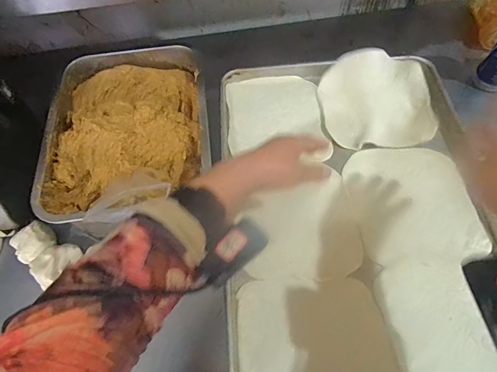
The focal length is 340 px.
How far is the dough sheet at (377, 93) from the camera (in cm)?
59.9
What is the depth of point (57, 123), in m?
0.547
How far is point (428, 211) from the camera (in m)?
0.513
